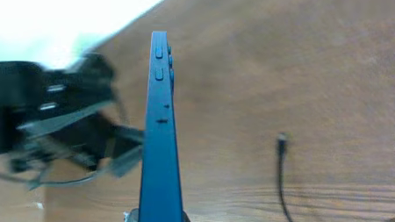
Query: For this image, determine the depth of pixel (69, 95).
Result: Roughly 27.6 cm from the viewpoint.
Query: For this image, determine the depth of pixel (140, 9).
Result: Roughly 61.8 cm from the viewpoint.
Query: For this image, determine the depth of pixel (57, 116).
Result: Roughly 25.9 cm from the viewpoint.
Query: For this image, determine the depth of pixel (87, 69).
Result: Roughly 33.9 cm from the viewpoint.
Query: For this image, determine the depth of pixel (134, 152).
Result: Roughly 32.8 cm from the viewpoint.
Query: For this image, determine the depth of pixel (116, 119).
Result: Roughly 65.0 cm from the viewpoint.
